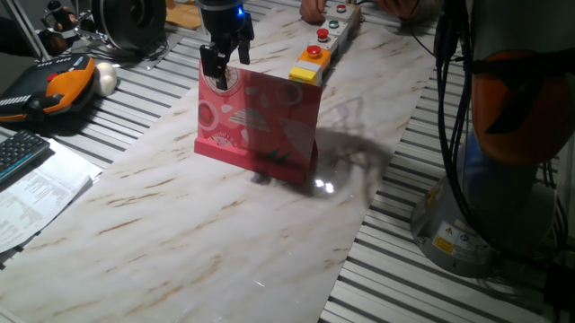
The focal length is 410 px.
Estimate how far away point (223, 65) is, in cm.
77.2
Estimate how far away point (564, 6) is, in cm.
44.3
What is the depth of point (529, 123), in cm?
48.8
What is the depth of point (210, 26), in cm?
72.9
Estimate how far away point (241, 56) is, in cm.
86.0
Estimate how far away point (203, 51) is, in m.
0.735
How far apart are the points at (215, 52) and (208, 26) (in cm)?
4.7
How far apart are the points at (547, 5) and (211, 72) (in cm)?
52.5
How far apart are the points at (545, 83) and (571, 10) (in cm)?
8.0
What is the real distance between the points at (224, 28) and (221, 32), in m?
0.010
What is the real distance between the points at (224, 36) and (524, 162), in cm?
52.4
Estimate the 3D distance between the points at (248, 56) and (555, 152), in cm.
57.3
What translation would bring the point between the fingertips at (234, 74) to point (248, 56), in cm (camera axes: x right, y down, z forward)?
2.7, -3.9, 0.8
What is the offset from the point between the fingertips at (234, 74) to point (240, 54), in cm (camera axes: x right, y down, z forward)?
0.9, -4.6, 1.3
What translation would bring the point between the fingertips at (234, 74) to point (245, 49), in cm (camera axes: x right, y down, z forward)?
2.2, -5.1, -0.2
